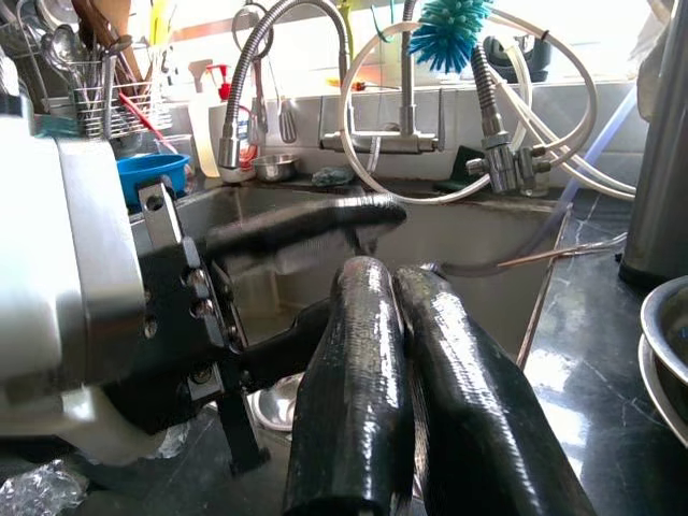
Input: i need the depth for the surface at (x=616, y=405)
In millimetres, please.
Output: roughly 216 millimetres
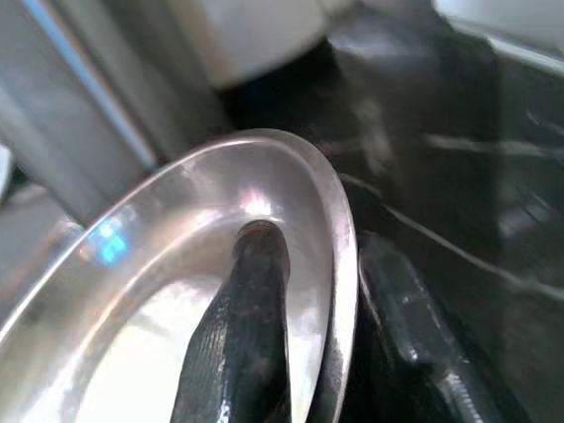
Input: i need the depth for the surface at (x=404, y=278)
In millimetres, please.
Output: roughly 73 millimetres
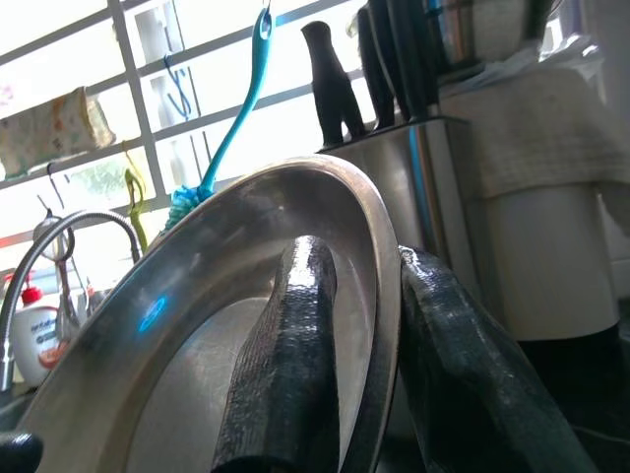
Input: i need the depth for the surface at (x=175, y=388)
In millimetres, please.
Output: roughly 192 millimetres
